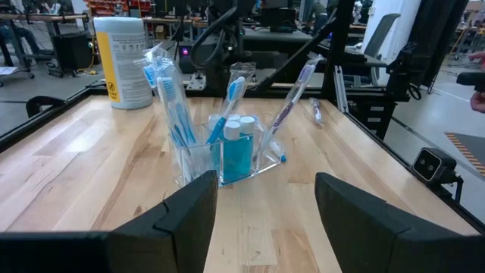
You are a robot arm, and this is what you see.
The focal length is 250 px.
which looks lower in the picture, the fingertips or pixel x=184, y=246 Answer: pixel x=184, y=246
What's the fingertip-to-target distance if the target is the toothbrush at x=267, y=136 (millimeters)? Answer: around 319 millimetres
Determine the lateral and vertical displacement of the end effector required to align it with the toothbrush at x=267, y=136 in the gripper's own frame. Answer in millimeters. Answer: right: 28 millimetres / down: 86 millimetres
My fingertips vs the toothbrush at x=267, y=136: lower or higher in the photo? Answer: lower
